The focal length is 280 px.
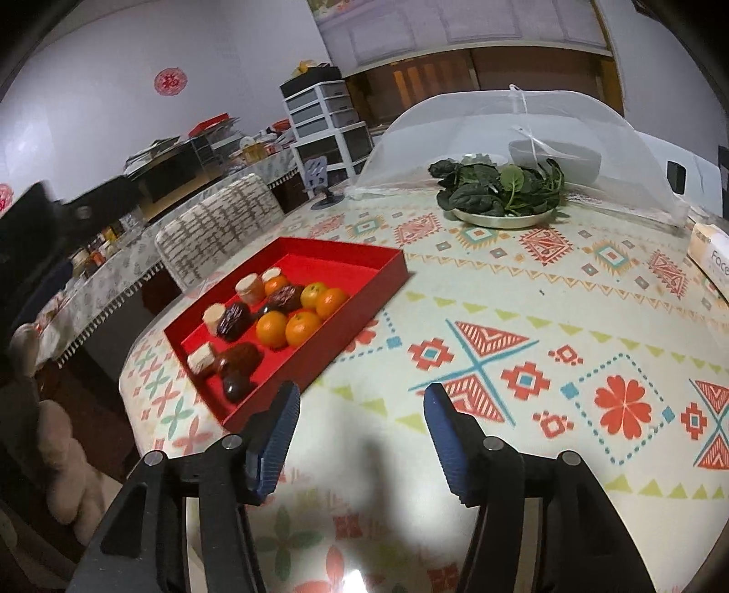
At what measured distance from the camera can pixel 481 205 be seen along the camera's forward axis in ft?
1.05

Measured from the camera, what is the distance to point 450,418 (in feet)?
0.29

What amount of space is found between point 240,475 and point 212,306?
0.31 m

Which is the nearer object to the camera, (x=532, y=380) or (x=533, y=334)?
(x=532, y=380)

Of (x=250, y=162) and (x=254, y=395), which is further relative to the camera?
(x=250, y=162)

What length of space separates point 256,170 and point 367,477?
1.62 m

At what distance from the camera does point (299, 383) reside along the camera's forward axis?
0.706 feet

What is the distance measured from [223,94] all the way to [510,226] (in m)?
2.20

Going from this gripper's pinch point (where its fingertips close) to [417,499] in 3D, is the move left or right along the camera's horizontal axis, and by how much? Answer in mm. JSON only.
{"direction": "right", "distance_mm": 32}

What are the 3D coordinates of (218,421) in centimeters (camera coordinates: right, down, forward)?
(-10.4, 7.7, 17.4)

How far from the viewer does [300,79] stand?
3.721 feet

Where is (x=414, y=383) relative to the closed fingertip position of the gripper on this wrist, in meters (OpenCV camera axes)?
(0.039, 0.014, 0.069)

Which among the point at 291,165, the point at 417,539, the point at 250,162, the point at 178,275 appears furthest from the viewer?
the point at 291,165

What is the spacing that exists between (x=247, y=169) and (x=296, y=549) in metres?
1.62

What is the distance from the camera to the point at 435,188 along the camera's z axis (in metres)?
0.49

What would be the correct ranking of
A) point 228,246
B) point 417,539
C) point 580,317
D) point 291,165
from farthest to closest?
point 291,165 → point 228,246 → point 580,317 → point 417,539

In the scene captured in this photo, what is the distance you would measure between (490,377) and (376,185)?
1.613 feet

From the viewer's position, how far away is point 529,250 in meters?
0.28

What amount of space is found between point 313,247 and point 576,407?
0.35 metres

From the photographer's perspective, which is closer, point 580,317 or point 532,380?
point 532,380

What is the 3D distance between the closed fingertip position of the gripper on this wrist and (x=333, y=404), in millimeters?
85

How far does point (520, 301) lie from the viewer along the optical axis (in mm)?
226

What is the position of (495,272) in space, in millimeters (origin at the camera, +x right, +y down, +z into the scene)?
(142, -45, 267)

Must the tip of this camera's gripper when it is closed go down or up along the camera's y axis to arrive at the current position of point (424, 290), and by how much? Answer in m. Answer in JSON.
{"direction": "up", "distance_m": 0.060}

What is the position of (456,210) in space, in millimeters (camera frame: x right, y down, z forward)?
(133, -144, 352)

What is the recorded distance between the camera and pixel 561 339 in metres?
0.18

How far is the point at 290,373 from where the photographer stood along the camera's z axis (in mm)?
207
